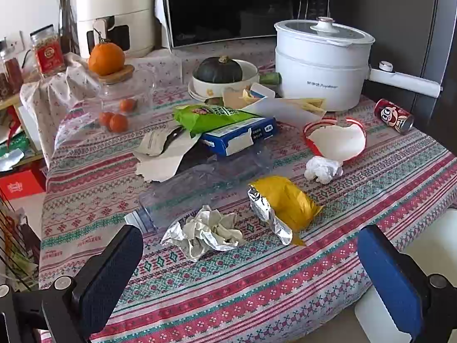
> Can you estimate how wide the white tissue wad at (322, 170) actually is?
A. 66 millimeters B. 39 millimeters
B.
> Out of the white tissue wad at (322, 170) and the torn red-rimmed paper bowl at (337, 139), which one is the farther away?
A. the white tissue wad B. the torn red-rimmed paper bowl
B.
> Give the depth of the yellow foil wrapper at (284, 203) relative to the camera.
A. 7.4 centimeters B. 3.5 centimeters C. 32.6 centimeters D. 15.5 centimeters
C.
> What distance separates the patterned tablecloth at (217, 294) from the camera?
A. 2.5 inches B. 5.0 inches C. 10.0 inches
C.
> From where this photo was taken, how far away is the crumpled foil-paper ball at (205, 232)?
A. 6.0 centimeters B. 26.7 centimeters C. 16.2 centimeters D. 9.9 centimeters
B.
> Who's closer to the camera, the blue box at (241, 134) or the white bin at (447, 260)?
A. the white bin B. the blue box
B.
